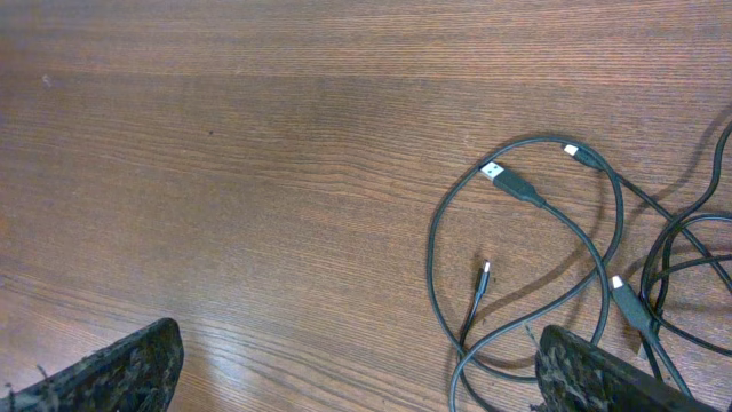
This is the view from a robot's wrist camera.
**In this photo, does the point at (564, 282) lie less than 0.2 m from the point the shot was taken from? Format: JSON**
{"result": false}

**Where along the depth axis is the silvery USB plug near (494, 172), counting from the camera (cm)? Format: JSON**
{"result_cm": 27}

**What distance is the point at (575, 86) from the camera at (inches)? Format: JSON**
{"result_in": 11}

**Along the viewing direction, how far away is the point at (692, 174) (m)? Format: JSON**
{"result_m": 0.24}

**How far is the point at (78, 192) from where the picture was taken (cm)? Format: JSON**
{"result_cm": 41}

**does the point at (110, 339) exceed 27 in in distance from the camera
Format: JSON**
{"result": false}

